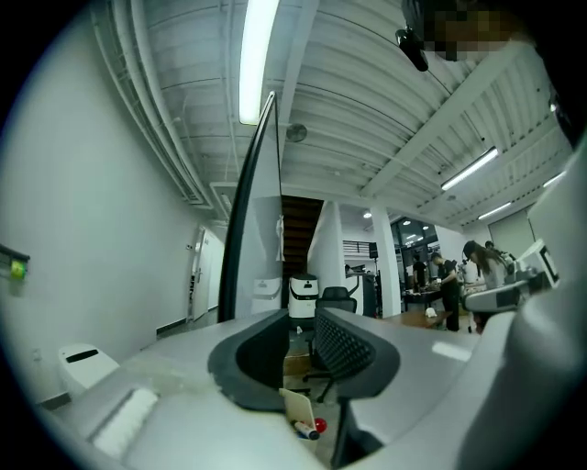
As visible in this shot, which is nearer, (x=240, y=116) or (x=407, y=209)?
(x=240, y=116)

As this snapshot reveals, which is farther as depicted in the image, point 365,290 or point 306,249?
point 306,249

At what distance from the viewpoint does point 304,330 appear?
1.917 meters

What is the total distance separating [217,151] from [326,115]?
149.0 cm

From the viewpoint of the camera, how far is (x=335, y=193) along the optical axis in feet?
7.121

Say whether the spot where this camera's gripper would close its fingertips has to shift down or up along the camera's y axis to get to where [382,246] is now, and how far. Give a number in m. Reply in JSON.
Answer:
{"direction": "down", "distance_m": 0.117}

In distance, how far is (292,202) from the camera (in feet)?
8.243

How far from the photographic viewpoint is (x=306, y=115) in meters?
1.221

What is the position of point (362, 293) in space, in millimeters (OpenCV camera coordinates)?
(1187, 1002, 2209)

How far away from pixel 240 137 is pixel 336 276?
2.391 metres

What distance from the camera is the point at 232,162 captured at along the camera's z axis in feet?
5.964

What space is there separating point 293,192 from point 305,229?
109.9cm

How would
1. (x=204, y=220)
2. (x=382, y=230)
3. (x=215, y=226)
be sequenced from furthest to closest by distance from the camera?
1. (x=215, y=226)
2. (x=204, y=220)
3. (x=382, y=230)

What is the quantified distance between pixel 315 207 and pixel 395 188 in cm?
162.4

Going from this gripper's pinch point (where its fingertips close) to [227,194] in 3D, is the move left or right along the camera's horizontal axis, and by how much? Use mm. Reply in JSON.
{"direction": "left", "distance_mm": 1163}

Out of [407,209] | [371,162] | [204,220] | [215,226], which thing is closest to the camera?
[371,162]

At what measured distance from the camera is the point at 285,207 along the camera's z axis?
2.650 m

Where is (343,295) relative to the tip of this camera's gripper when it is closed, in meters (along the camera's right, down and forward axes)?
(0.582, 0.667, 1.471)

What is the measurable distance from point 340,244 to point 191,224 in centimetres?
282.7

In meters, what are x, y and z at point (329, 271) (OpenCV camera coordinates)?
(0.593, 0.601, 2.324)

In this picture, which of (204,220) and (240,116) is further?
(204,220)

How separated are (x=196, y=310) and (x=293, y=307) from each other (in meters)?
2.086

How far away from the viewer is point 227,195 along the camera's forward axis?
2.154 metres

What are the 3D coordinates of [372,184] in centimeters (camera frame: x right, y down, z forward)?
(132.6, -88.8, 211.8)

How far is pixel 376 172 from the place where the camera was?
1.955 metres

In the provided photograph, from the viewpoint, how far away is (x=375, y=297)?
221.7 cm

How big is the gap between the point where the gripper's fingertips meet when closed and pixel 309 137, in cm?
187.5
